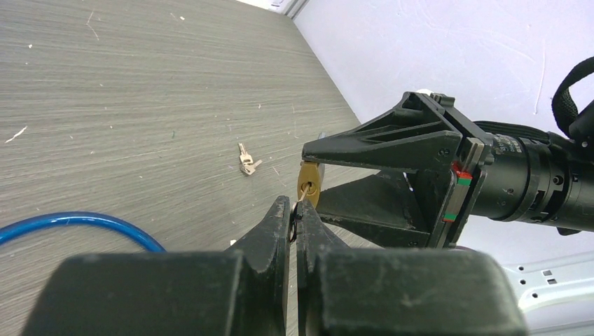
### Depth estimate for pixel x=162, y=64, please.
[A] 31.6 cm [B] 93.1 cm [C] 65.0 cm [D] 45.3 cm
D

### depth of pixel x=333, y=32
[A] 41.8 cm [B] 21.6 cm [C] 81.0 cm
C

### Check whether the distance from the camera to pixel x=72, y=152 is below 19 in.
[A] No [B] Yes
B

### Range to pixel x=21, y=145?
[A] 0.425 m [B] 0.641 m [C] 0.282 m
C

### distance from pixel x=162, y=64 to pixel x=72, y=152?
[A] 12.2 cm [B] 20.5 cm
B

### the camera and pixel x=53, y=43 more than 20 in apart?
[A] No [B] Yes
A

